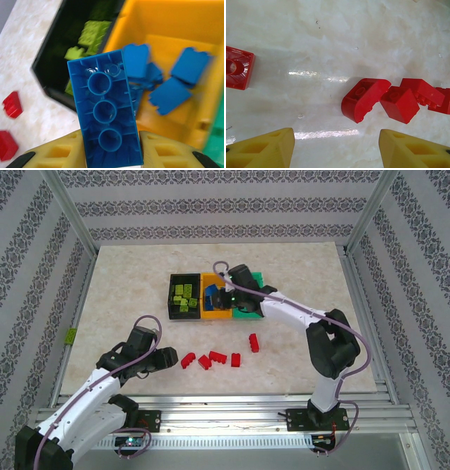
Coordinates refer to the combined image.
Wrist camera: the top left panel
1. Exercise: find the lateral displacement from the fingertips to the black bin at pixel (x=42, y=63). (in cm) Digits only. Use signs: + is left.
11.1
2. Exercise: find the lateral displacement from the fingertips to the long blue lego at pixel (x=107, y=108). (in cm) Digits only. Use signs: + is left.
0.4
3. Determine, in the wrist camera frame, whether the TCP must shift up or down to point straight at the long blue lego at pixel (x=107, y=108).
up
4. What is the projected distance from the fingertips to the black bin at pixel (x=42, y=63) along the approach direction in cm? Digits only.
14.4
